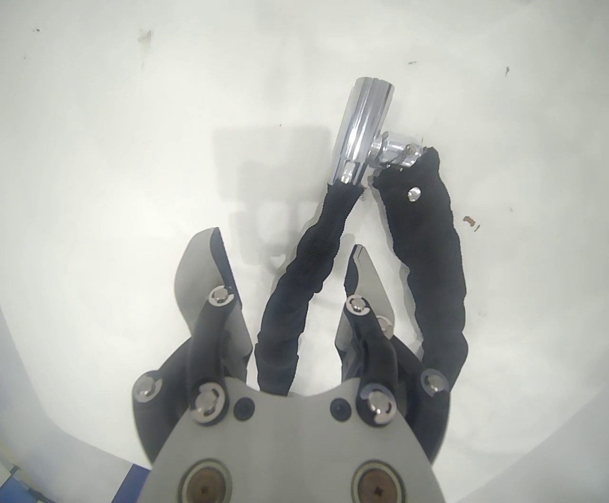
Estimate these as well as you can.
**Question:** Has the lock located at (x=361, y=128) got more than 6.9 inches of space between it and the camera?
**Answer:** no

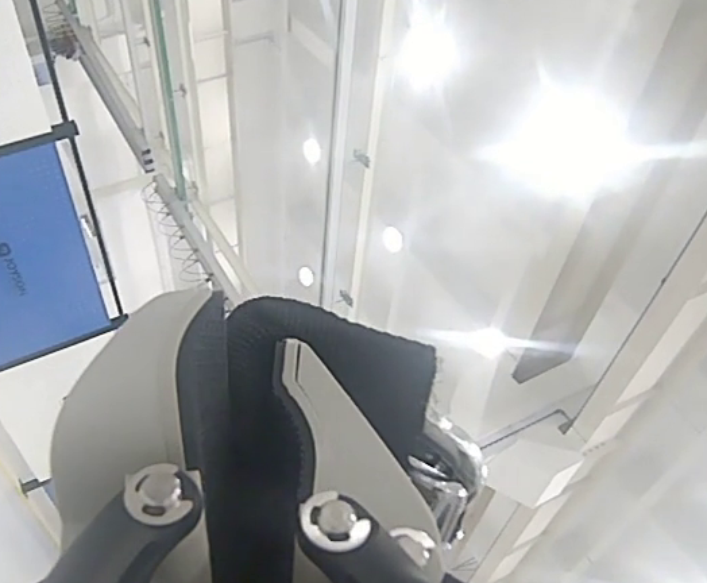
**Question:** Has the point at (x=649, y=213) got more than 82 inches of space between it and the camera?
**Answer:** yes

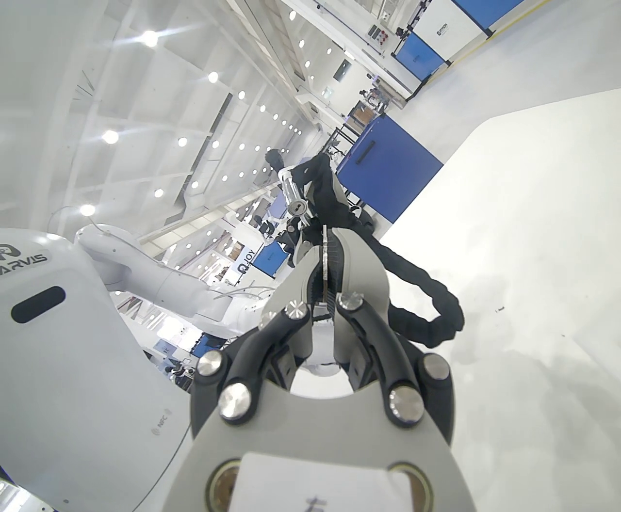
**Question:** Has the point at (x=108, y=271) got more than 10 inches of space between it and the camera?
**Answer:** yes

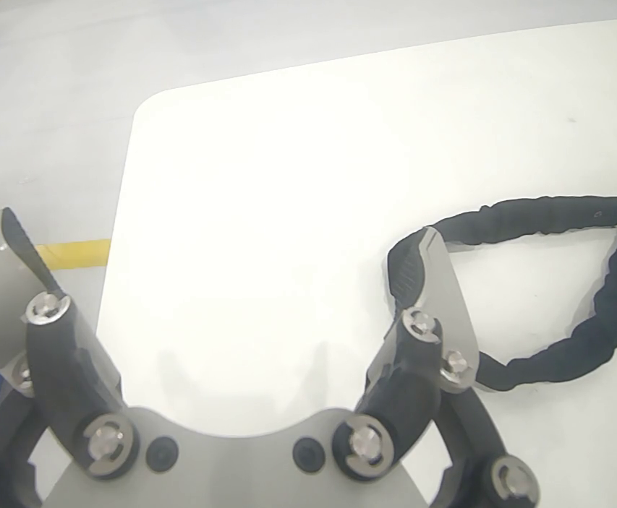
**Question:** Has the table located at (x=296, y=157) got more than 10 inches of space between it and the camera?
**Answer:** yes

